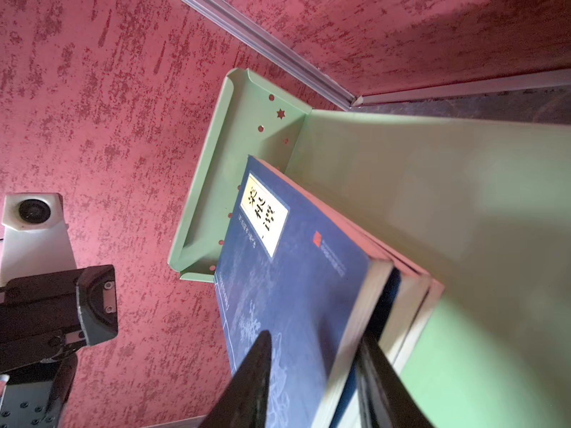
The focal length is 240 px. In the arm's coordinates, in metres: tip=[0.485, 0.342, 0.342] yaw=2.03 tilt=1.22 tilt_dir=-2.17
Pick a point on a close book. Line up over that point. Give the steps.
Close book: at (311, 281)
Spot straight below the gripper: (314, 346)
Gap right in the picture ≈ -0.001 m
Gap up in the picture ≈ 0.024 m
Picture right, in the arm's axes = (cos(yaw), sin(yaw)) = (cos(2.03), sin(2.03)) = (-0.443, 0.896)
Picture up, in the arm's axes = (-sin(yaw), cos(yaw)) = (-0.896, -0.443)
Move = gap right * picture right + gap up * picture up = -0.001 * (-0.443, 0.896) + 0.024 * (-0.896, -0.443) = (-0.021, -0.012) m
Goal = tip + move = (0.485, 0.342) + (-0.021, -0.012) = (0.464, 0.330) m
Length of the move = sqrt((-0.021)^2 + (-0.012)^2) = 0.024 m
Lined up before moving (within 0.02 m)? 0.024 >= 0.02, so no
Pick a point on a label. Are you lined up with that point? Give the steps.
Label: at (265, 211)
Spot straight below the gripper: (314, 346)
Gap right in the picture ≈ -0.059 m
Gap up in the picture ≈ 0.083 m
Picture right, in the arm's axes = (cos(yaw), sin(yaw)) = (cos(2.03), sin(2.03)) = (-0.443, 0.896)
Picture up, in the arm's axes = (-sin(yaw), cos(yaw)) = (-0.896, -0.443)
Move = gap right * picture right + gap up * picture up = -0.059 * (-0.443, 0.896) + 0.083 * (-0.896, -0.443) = (-0.048, -0.090) m
Goal = tip + move = (0.485, 0.342) + (-0.048, -0.090) = (0.437, 0.252) m
Length of the move = sqrt((-0.048)^2 + (-0.090)^2) = 0.102 m
Lined up (within 0.02 m)? 0.102 >= 0.02, so no
